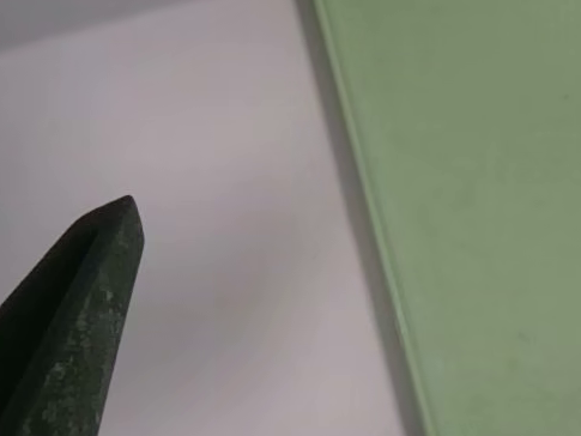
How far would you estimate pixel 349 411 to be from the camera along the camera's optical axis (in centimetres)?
27.0

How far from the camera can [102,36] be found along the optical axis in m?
0.303

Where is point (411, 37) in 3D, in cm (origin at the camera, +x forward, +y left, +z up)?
(28.8, -4.6, 6.7)

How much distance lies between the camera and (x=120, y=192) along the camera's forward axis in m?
0.292

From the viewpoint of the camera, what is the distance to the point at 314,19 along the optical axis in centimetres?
29.5

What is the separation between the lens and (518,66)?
0.281 metres

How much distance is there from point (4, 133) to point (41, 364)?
23.1 cm

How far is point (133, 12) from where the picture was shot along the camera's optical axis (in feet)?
0.994

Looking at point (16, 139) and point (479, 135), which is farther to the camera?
point (16, 139)

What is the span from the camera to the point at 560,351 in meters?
0.263

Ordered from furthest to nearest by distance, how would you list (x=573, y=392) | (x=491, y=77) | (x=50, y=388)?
1. (x=491, y=77)
2. (x=573, y=392)
3. (x=50, y=388)

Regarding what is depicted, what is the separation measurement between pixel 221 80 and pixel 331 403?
0.411 feet

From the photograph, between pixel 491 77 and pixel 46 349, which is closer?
pixel 46 349

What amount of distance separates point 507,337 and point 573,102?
0.294 ft

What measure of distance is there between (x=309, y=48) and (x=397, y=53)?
3.3cm

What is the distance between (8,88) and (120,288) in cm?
21.1

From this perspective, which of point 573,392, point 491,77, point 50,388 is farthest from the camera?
point 491,77

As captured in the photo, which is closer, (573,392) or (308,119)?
(573,392)

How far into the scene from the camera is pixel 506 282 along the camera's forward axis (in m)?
0.269

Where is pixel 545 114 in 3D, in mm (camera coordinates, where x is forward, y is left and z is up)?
(277, -94, 38)

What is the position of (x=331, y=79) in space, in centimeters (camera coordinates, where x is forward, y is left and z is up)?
(29.1, -1.6, 5.1)

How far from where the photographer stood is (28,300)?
99mm

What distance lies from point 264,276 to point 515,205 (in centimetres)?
9.4
